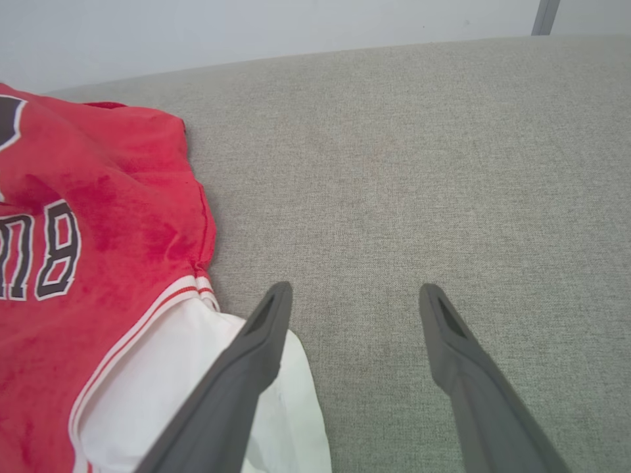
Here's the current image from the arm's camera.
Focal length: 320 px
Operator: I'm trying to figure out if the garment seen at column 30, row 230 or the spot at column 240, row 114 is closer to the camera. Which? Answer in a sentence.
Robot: The closer one is the garment seen at column 30, row 230.
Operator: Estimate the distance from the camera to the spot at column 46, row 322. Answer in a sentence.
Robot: The depth is 8.1 inches.
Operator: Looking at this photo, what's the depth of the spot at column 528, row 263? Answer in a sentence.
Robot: The depth is 7.0 inches.
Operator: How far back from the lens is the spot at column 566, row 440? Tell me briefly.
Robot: Estimated at 5.3 inches.
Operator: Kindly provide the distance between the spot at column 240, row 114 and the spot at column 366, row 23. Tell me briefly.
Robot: Roughly 12.5 inches.
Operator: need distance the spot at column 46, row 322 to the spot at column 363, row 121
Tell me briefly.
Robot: About 9.9 inches, straight-line.
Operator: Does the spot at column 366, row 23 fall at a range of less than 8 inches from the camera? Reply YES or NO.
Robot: NO
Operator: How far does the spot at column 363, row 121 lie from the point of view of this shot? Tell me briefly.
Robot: Approximately 10.5 inches.
